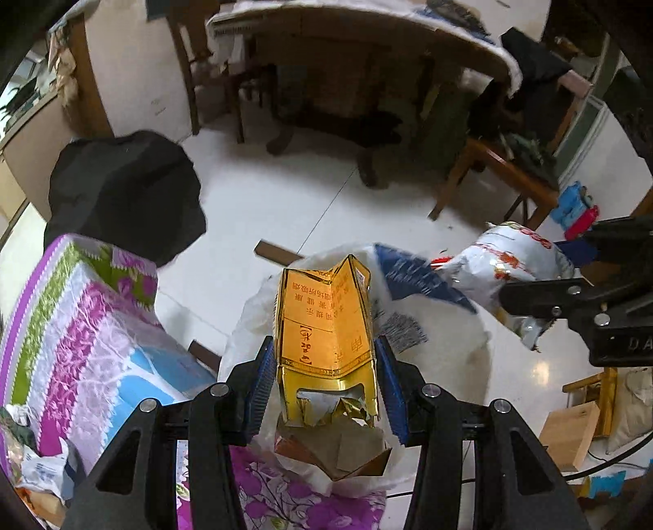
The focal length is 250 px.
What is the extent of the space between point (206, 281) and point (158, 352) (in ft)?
2.022

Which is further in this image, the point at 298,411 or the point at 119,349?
the point at 119,349

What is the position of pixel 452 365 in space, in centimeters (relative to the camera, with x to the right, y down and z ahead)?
(14.3, 9.9, 24.3)

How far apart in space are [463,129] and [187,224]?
4.519 ft

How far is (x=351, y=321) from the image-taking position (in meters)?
0.114

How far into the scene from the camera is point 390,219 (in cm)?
95.7

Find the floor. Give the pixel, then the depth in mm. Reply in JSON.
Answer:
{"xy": [286, 196], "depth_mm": 985}

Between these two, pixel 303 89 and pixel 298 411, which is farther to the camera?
pixel 303 89

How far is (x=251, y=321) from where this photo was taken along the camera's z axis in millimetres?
212

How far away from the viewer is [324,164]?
43.44 inches

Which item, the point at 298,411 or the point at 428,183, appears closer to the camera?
the point at 298,411

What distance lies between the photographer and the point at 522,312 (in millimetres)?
97

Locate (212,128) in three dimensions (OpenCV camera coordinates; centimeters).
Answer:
(-72.7, -96.0, 128.3)

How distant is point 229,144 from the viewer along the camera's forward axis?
3.881 feet

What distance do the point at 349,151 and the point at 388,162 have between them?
20.6 centimetres

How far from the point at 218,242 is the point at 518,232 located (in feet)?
2.961

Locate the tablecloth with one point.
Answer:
(78, 326)

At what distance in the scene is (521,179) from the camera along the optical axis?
574 millimetres

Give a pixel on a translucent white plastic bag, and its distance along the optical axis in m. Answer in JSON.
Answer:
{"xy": [433, 338], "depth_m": 0.302}

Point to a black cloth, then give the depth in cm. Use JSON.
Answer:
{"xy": [127, 192], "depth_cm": 69.1}

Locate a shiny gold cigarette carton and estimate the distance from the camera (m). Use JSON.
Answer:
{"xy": [327, 322], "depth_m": 0.120}

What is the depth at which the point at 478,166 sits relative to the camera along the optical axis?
1024mm
